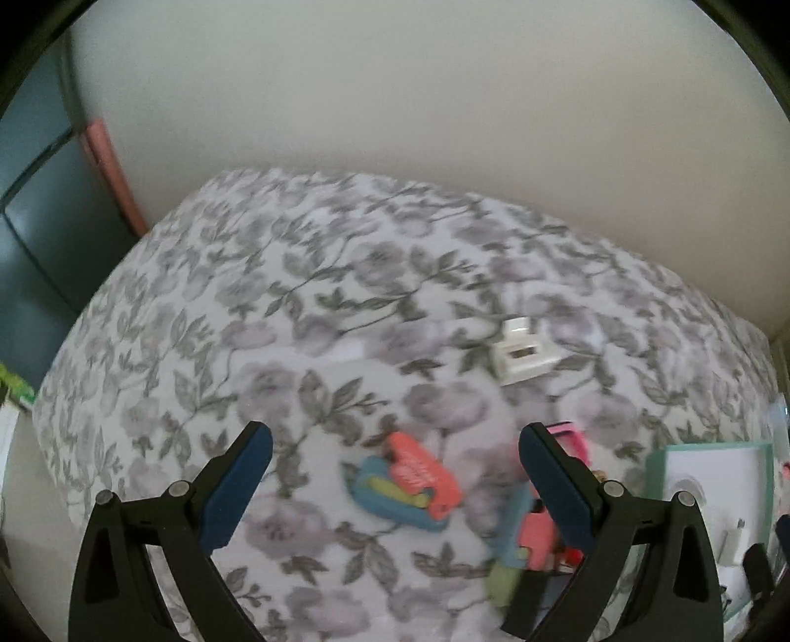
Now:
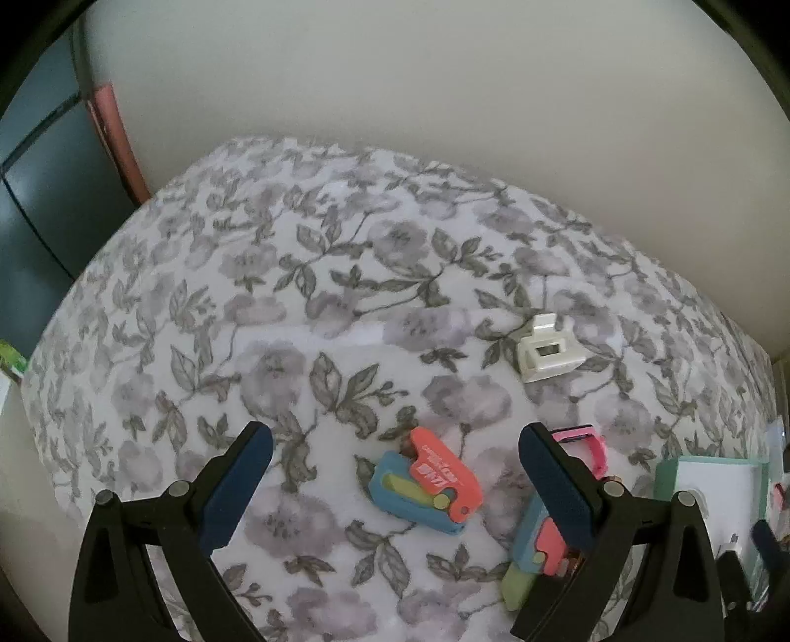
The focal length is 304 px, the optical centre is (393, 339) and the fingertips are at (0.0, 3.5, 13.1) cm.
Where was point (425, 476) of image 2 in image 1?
[404, 477]
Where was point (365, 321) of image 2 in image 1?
[347, 339]
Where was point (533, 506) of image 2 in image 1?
[514, 503]
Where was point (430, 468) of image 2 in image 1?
[409, 470]
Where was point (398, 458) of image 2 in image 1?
[381, 462]
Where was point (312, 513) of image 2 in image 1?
[305, 516]
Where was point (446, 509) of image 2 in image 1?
[426, 508]
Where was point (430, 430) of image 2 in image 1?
[410, 436]
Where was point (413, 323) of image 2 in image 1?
[391, 338]
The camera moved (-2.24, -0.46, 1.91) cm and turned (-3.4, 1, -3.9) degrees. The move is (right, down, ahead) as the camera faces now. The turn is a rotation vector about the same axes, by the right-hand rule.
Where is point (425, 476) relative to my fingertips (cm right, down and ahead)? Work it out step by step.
Match in image 1: (404, 477)
Lens distortion: too large to triangulate
Depth by eye ≈ 18.2 cm
Right of the camera ≈ 2.1 cm
Down from the camera ≈ 8.9 cm
Offset = (right, down, depth) − fingertips = (2.1, 8.9, 18.2) − (0.0, 3.5, 13.1) = (2.1, 5.4, 5.1) cm
Between the fingers? no
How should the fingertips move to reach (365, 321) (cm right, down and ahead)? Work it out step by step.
Match in image 1: (347, 339)
Lens distortion: small
With the camera's turn undone = (347, 339) rotated by (3.4, -1, 3.9) degrees = (342, 318)
Shift in x = 342 − 365 = -23 px
Pixels from centre = 342 − 393 = -51 px
Depth = (focal length × move right − pixels from centre × move ahead) ÷ shift = (304 × (-2.24) − (-51) × 1.91) ÷ (-23) = (-680.96 − (-97.41)) ÷ (-23) = -583.55 ÷ (-23) = 25.4 cm
Right of the camera = (x − centre x) × depth ÷ focal length = (365 − 393) × 25.4 ÷ 304 = -2.3 cm
Down from the camera = (y − centre y) × depth ÷ focal length = (321 − 339) × 25.4 ÷ 304 = -1.5 cm
Offset = (right, down, depth) − fingertips = (-2.3, -1.5, 25.4) − (0.0, 3.5, 13.1) = (-2.3, -5.0, 12.3) cm
Between the fingers? no
